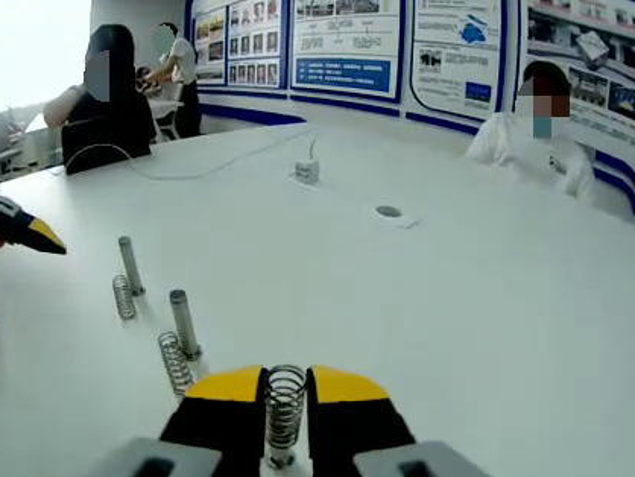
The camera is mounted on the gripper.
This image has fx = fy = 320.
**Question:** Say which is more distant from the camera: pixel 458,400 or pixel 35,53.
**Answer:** pixel 35,53

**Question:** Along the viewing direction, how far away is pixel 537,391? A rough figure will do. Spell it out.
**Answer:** nineteen centimetres

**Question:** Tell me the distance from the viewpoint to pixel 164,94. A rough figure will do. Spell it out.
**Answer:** two hundred twenty centimetres

